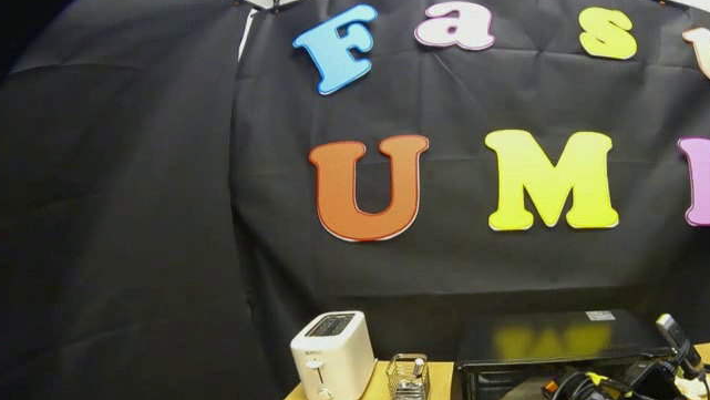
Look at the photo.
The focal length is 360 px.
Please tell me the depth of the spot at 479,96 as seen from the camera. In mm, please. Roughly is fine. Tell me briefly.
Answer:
Roughly 805 mm.
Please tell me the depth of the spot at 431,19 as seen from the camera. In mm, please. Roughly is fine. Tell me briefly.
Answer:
Roughly 859 mm.
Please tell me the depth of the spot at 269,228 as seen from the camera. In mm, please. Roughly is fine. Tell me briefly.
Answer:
Roughly 912 mm.
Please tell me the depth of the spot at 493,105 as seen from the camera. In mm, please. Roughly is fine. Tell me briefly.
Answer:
Roughly 794 mm.
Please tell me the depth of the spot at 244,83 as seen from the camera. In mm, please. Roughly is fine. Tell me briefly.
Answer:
Roughly 973 mm.
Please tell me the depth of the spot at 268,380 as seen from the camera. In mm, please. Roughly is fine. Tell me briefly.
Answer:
Roughly 885 mm.
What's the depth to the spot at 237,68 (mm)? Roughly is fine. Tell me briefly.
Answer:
Estimated at 955 mm.
